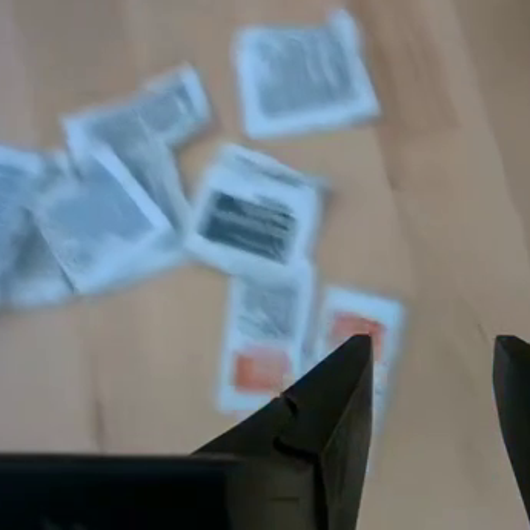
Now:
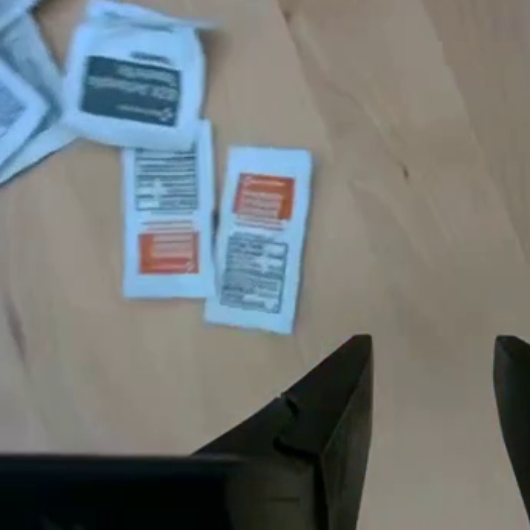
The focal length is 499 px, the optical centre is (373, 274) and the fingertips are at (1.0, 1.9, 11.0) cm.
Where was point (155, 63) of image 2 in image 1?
[274, 207]
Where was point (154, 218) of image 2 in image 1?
[251, 341]
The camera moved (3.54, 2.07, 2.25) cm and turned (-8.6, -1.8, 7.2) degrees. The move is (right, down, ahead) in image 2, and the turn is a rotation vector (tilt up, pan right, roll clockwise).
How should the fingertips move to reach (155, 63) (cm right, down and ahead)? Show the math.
In image 1: (274, 207)
Lens distortion: small
With the camera's turn undone = (274, 207) rotated by (8.6, 1.8, -7.2) degrees = (275, 142)
Disparity in x = 275 − 155 = 120 px
Pixels from centre = 275 − 373 = -98 px
Depth = (focal length × move right − pixels from centre × move ahead) / disparity = (499 × 3.54 − (-98) × 2.25) / 120 = (1766.46 − (-220.5)) / 120 = 1986.96 / 120 = 16.6 cm
Right of the camera = (x − centre x) × depth / focal length = (155 − 373) × 16.6 / 499 = -7.3 cm
Down from the camera = (y − centre y) × depth / focal length = (63 − 274) × 16.6 / 499 = -7.0 cm
Offset = (right, down, depth) − fingertips = (-7.3, -7.0, 16.6) − (1.0, 1.9, 11.0) = (-8.3, -8.9, 5.6) cm
Between the fingers? no
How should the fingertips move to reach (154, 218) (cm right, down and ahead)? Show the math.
In image 1: (251, 341)
Lens distortion: small
With the camera's turn undone = (251, 341) rotated by (8.6, 1.8, -7.2) degrees = (273, 279)
Disparity in x = 273 − 154 = 119 px
Pixels from centre = 273 − 373 = -100 px
Depth = (focal length × move right − pixels from centre × move ahead) / disparity = (499 × 3.54 − (-100) × 2.25) / 119 = (1766.46 − (-225)) / 119 = 1991.46 / 119 = 16.7 cm
Right of the camera = (x − centre x) × depth / focal length = (154 − 373) × 16.7 / 499 = -7.3 cm
Down from the camera = (y − centre y) × depth / focal length = (218 − 274) × 16.7 / 499 = -1.9 cm
Offset = (right, down, depth) − fingertips = (-7.3, -1.9, 16.7) − (1.0, 1.9, 11.0) = (-8.3, -3.8, 5.7) cm
Between the fingers? no
